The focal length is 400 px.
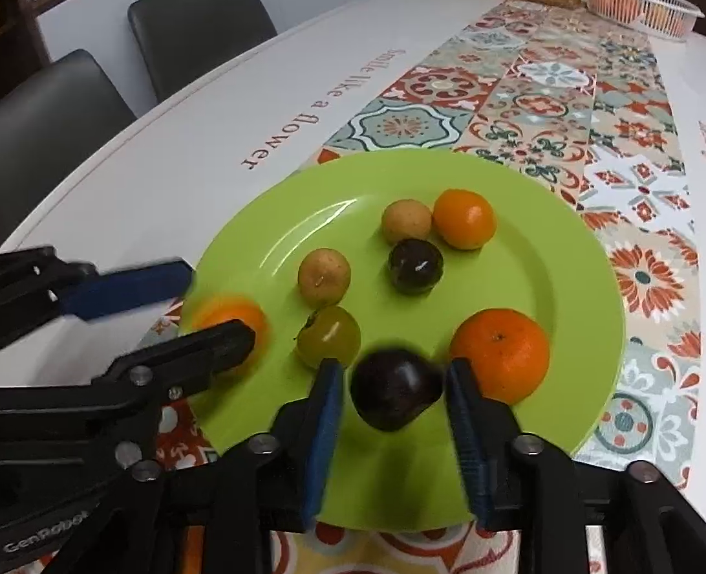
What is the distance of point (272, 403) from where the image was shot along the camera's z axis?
16.9 centimetres

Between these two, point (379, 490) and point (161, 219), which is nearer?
point (379, 490)

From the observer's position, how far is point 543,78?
0.349m

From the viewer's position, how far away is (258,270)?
0.712 feet

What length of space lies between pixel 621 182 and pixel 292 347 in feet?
0.819

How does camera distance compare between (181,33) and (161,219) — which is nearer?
(161,219)

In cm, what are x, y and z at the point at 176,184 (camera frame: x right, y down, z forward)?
(-15.4, -8.5, 31.2)

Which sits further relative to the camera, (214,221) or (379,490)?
(214,221)

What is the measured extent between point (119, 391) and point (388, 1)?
31.84 inches

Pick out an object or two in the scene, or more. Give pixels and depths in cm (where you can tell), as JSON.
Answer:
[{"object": "dark plum", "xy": [397, 389], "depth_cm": 10.5}, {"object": "green fruit", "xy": [329, 335], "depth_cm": 16.5}, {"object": "green plate", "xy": [570, 282], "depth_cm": 17.5}, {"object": "mandarin", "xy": [500, 353], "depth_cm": 13.8}, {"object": "blurred orange", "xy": [229, 312]}]

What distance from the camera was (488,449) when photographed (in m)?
0.074

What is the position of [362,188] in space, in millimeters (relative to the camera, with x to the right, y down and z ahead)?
(5, -61, 242)

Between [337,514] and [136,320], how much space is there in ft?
0.567

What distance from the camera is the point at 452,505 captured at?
0.123 meters

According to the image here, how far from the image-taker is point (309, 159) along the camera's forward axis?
30.0 cm

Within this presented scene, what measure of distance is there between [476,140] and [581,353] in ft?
0.650

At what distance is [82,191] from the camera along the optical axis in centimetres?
34.6

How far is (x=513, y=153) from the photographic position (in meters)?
0.269
